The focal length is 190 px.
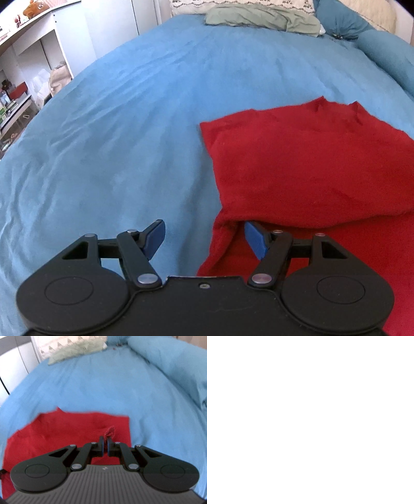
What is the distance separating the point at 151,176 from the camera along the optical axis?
200 mm

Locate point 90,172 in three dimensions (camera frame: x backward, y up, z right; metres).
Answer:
(-0.208, 0.009, -0.144)

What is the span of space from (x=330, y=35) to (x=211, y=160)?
1.21 m

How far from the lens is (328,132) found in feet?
0.69

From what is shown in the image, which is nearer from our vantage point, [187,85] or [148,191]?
[148,191]

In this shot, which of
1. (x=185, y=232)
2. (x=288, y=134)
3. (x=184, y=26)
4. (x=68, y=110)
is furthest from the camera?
(x=184, y=26)

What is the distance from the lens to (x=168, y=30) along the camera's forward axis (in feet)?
2.20

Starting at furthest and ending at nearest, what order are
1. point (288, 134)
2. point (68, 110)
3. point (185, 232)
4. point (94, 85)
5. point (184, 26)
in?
point (184, 26)
point (94, 85)
point (68, 110)
point (288, 134)
point (185, 232)

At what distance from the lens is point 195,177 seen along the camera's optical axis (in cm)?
19.6

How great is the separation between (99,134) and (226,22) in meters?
0.89

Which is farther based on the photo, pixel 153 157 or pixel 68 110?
pixel 68 110

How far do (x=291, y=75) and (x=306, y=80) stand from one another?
35 mm

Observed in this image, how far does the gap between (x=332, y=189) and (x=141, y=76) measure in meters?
0.41

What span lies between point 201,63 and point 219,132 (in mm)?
258

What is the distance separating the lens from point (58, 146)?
243 millimetres

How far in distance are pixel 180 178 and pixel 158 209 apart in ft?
0.13

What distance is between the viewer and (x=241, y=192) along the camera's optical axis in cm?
16.8

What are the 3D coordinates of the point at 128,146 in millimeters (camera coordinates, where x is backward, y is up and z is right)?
(-230, 42, -100)

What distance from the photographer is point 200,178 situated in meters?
0.20

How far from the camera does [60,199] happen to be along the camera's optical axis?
0.609 ft

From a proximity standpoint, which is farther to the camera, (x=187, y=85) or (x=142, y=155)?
(x=187, y=85)

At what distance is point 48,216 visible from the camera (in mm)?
172

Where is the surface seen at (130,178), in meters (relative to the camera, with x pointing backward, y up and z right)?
(-0.199, 0.001, -0.083)
